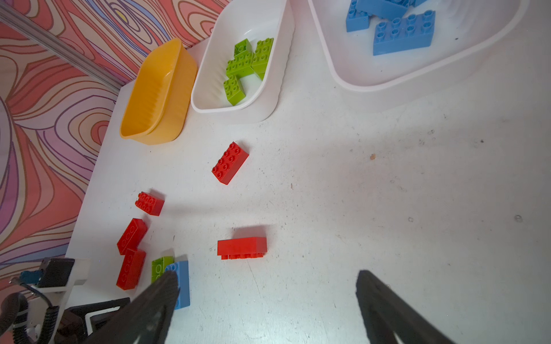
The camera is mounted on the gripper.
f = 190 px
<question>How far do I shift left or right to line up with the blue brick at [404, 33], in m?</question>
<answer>0.181 m right</answer>
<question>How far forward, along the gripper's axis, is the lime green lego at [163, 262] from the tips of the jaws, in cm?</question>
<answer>17.0 cm</answer>
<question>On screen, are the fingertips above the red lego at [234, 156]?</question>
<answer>no</answer>
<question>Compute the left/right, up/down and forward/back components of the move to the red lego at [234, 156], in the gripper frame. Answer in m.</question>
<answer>0.048 m left, then 0.038 m down, then 0.238 m forward</answer>
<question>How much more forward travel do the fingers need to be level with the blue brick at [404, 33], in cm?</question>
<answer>22.8 cm</answer>
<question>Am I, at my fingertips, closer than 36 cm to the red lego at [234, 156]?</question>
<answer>yes</answer>
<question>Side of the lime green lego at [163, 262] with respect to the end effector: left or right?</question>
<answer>left</answer>
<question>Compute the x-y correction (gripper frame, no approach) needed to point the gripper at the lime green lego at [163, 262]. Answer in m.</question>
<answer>0.170 m left, then 0.192 m down</answer>
